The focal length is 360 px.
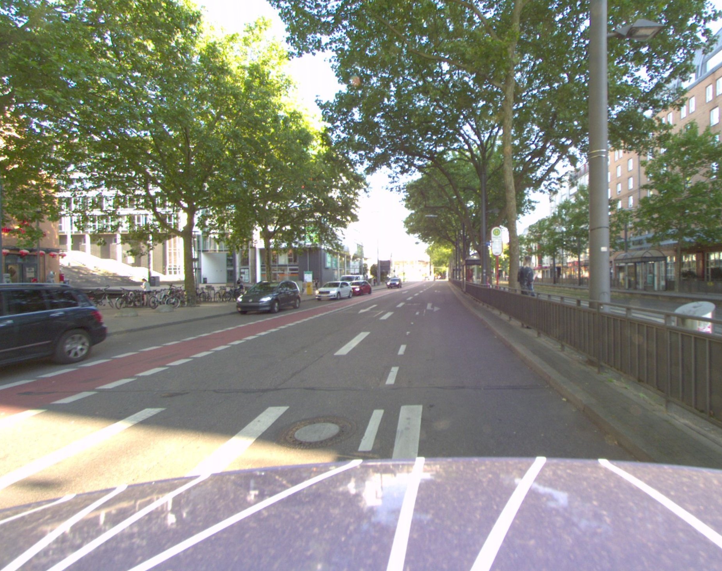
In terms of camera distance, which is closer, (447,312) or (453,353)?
(453,353)

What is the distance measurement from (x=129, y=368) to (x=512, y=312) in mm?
9013

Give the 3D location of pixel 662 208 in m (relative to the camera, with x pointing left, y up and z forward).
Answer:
(-19.55, 4.96, 20.11)

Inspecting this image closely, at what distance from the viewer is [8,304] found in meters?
7.50

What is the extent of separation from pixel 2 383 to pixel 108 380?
1.98 meters

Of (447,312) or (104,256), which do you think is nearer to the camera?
(447,312)

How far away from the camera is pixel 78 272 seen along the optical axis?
2160 inches

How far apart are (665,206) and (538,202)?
67.6 feet

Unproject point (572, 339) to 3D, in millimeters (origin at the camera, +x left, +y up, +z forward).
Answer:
(-3394, -869, 5216)

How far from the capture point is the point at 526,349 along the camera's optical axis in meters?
6.85

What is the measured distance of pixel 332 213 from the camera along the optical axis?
31.7m

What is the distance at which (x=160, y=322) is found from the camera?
15.7 meters

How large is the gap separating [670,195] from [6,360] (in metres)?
31.4

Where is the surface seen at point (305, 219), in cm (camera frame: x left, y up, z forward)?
(486, 620, 3478)

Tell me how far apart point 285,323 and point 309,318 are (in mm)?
1685

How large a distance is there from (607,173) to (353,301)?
2211 centimetres

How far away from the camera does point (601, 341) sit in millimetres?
4325

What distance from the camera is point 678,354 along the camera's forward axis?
9.22 ft

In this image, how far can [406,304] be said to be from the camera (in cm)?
2173

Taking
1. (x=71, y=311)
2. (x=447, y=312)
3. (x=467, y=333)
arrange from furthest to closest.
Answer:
(x=447, y=312)
(x=467, y=333)
(x=71, y=311)

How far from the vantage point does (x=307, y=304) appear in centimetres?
2576

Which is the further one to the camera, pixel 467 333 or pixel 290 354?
pixel 467 333

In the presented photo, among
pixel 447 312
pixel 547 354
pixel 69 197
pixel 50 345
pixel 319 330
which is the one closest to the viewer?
pixel 547 354
